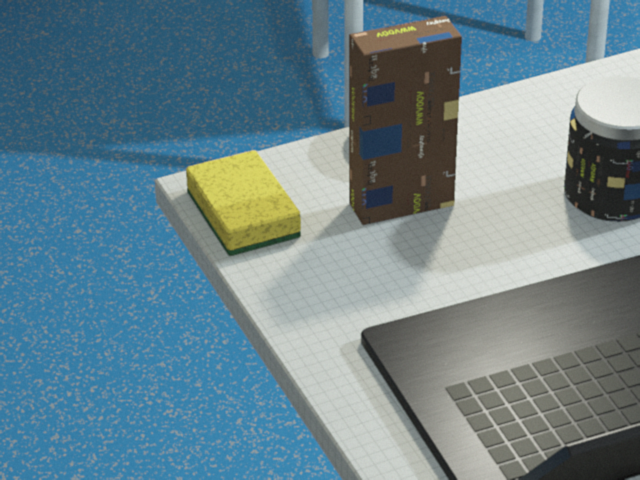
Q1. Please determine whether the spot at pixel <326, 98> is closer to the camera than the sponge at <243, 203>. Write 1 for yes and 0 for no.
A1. 0

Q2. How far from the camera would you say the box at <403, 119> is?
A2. 1.63 m.

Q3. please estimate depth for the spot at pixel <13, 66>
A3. 3.33 m.

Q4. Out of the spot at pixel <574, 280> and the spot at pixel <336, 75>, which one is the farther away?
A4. The spot at pixel <336, 75>.

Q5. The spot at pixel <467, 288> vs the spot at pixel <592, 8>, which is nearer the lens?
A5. The spot at pixel <467, 288>.

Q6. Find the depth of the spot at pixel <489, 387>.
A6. 1.50 m.

